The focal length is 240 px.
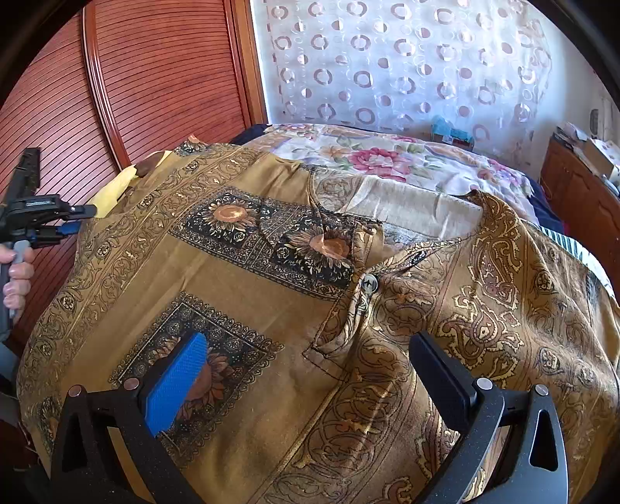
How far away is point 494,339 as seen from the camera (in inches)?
4.08

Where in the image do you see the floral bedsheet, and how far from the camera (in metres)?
(388, 155), 0.866 metres

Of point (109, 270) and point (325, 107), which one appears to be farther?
point (325, 107)

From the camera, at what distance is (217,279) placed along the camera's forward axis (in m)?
0.172

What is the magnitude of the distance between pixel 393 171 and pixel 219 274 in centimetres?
77.8

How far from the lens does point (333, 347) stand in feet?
0.400

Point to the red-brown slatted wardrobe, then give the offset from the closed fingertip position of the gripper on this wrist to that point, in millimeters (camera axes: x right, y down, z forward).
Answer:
(155, 89), offset (-524, -632, 401)

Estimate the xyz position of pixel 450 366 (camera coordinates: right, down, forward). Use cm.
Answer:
(5.2, 3.8, 7.1)

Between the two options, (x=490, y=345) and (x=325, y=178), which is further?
(x=325, y=178)

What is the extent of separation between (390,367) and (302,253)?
102mm

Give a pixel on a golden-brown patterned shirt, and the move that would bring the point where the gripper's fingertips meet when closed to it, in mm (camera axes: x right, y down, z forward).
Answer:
[271,295], offset (-25, -16, 29)

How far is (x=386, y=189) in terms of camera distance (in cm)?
22.7

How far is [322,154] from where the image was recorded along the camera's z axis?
35.55 inches

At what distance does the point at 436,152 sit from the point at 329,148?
1.572 feet

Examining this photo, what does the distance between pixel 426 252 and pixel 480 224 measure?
80 millimetres

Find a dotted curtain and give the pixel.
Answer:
[388,58]

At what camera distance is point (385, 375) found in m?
0.108

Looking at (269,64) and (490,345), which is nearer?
(490,345)

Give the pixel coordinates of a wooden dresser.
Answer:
(581,202)

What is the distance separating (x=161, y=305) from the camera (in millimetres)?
161

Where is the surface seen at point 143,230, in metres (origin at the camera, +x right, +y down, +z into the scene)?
(-0.168, -0.034, 0.202)

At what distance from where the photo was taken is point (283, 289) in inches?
6.30
